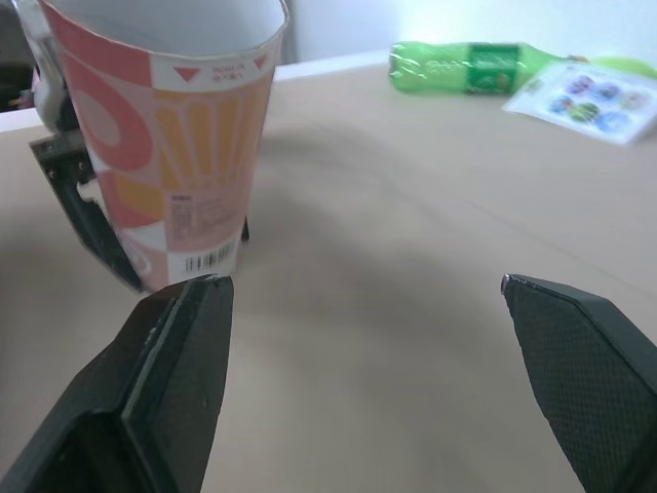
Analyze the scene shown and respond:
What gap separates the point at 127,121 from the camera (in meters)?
0.141

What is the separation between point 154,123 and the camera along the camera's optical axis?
0.141 metres

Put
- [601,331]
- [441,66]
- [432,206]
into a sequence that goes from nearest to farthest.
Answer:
[601,331] → [432,206] → [441,66]

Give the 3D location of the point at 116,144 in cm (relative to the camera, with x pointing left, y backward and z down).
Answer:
(8.1, -15.0, -3.9)

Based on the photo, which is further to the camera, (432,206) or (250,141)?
(432,206)

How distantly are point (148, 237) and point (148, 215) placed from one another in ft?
0.054

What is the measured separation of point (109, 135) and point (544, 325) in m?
0.153

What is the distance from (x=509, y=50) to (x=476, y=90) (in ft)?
0.214

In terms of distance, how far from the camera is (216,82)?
0.446ft

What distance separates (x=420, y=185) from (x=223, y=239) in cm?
20.0

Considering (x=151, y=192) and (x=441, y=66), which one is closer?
(x=151, y=192)

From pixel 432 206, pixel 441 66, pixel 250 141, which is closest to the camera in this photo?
pixel 250 141

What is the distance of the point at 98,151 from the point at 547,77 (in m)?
0.556

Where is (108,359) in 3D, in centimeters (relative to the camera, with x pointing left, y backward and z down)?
(3.4, -6.1, 1.7)

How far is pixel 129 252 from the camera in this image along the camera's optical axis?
208 mm

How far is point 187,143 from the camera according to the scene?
151 mm

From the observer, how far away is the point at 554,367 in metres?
0.080

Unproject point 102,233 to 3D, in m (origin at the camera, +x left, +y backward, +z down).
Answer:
(0.122, -0.213, -0.008)

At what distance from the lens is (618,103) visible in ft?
1.508

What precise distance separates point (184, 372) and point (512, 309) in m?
0.077

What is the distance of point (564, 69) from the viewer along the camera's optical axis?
1.703 feet

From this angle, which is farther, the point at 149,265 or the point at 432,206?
the point at 432,206

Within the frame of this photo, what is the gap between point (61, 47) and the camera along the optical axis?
0.419 ft
